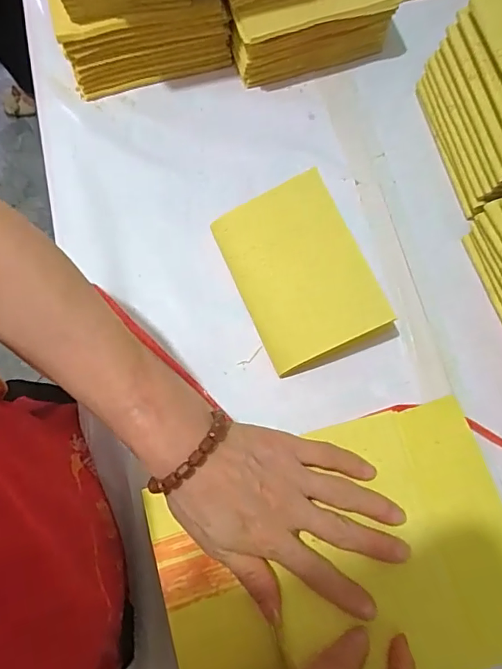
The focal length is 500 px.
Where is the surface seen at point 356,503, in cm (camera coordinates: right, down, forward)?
(6.6, 10.6, 31.1)

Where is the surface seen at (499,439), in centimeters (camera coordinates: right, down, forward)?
(21.2, 9.0, 42.6)

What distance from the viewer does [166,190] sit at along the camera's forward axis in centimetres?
50.5

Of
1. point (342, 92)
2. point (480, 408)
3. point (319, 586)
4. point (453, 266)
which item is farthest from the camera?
point (342, 92)

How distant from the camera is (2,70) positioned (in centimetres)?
168.0

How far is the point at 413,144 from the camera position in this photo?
1.703 ft

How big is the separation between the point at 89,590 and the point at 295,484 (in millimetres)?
128

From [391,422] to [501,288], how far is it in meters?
0.200

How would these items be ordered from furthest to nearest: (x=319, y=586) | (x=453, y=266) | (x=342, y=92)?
(x=342, y=92) > (x=453, y=266) > (x=319, y=586)

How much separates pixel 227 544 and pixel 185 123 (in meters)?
0.424

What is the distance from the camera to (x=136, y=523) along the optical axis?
1.328 ft

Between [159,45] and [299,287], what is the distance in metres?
0.291

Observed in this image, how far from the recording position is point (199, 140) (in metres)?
0.522

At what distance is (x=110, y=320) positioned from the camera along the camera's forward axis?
29.5cm

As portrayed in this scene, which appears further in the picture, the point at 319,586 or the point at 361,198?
the point at 361,198

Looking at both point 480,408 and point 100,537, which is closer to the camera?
point 100,537

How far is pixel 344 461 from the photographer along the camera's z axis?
1.048ft

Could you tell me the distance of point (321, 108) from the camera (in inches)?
20.99

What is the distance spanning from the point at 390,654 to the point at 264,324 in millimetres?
267

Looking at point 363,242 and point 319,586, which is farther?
point 363,242

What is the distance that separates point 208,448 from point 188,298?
20.9 centimetres

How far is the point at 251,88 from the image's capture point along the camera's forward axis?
54.2 centimetres

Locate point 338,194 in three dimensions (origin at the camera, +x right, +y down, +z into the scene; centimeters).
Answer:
(8.9, -14.2, 50.6)
